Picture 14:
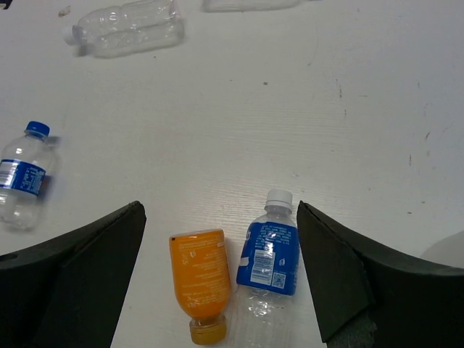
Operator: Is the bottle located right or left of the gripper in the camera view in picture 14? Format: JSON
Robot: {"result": "left"}
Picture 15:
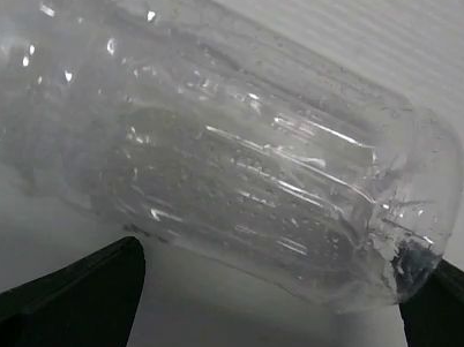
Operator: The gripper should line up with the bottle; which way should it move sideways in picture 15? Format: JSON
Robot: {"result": "left"}
